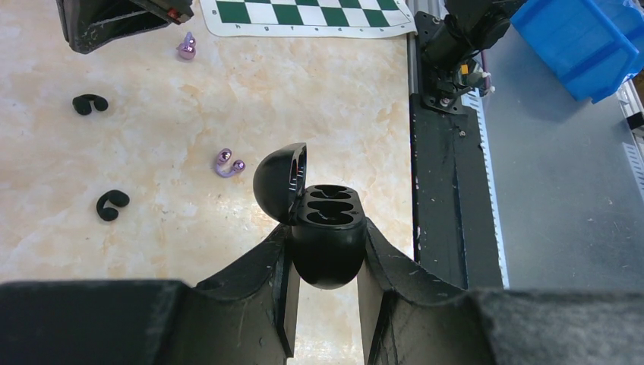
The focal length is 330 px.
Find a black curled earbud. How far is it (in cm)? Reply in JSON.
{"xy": [117, 197], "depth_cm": 28.1}
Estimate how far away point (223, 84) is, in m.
0.372
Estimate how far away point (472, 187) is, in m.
0.441
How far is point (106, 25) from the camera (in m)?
0.235
